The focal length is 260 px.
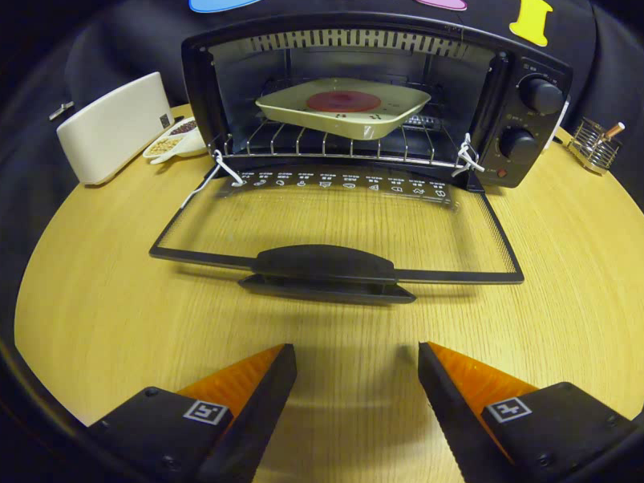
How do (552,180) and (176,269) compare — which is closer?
(176,269)

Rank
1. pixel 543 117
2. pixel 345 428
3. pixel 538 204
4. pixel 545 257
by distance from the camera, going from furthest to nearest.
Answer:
pixel 538 204 > pixel 545 257 > pixel 543 117 > pixel 345 428

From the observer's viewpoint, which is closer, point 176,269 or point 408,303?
point 408,303

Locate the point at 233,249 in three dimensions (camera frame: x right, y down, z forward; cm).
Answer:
(-7.4, 0.8, 21.0)

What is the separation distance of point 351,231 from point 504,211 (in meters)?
0.17

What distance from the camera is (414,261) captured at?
0.19 metres

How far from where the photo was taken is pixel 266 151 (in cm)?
23.9

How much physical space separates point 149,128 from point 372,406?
544 mm

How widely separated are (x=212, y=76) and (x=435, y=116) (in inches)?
9.69

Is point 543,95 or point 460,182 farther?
point 460,182

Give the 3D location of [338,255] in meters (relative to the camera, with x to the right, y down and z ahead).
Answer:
(0.009, 0.009, 0.146)

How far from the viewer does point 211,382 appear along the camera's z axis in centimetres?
9.7

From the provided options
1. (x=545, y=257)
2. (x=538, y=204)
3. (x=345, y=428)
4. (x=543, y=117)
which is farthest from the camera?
(x=538, y=204)

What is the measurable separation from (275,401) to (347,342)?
6.8cm

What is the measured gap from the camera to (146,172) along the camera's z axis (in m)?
0.32

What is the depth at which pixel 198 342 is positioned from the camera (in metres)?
0.16

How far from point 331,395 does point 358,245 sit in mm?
128

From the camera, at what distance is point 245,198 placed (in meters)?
0.25

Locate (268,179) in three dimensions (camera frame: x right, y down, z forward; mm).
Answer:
(-55, -71, 255)

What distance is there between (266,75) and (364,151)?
193 millimetres

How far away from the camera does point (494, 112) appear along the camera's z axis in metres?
0.16

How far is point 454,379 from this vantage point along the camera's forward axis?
0.294 ft

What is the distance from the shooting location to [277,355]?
131 millimetres
